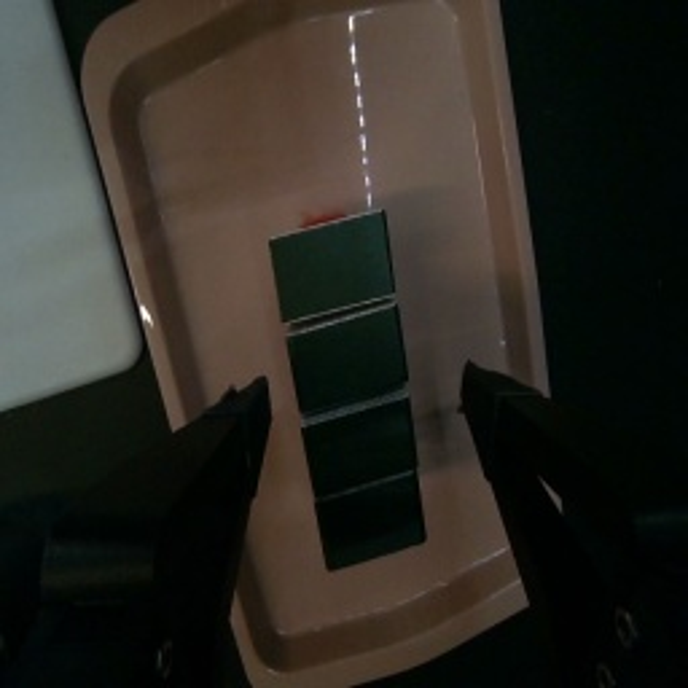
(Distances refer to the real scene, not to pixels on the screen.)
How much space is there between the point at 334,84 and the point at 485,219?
0.250ft

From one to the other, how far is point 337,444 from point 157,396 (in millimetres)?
83

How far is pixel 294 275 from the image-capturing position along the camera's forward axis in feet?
0.471

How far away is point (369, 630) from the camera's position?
19.9 cm

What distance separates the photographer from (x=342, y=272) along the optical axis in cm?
14.4

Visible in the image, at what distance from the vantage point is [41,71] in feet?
0.508

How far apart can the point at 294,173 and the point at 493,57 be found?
0.087 metres

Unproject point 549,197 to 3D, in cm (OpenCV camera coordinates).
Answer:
(9.0, -4.9, 18.5)

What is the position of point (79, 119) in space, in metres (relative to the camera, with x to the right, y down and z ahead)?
(-0.102, -0.064, 0.159)

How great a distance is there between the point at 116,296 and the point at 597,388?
8.60 inches

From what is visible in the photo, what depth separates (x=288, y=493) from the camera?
189mm

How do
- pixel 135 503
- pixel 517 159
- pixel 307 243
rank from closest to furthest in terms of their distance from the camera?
pixel 135 503 → pixel 307 243 → pixel 517 159

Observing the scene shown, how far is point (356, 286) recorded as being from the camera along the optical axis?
0.145m

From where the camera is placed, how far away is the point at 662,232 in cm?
19.4

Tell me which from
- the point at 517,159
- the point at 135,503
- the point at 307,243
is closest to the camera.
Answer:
the point at 135,503

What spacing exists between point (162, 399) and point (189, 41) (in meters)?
0.107

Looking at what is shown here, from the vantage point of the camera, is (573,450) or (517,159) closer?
(573,450)

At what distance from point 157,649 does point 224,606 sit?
1.35 inches

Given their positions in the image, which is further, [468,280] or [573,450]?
[468,280]

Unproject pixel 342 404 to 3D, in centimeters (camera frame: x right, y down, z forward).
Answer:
(-0.1, 1.6, 14.8)

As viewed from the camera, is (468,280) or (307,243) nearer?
(307,243)

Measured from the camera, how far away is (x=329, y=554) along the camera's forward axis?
15.4 centimetres

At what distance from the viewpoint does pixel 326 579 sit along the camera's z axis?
0.197 m
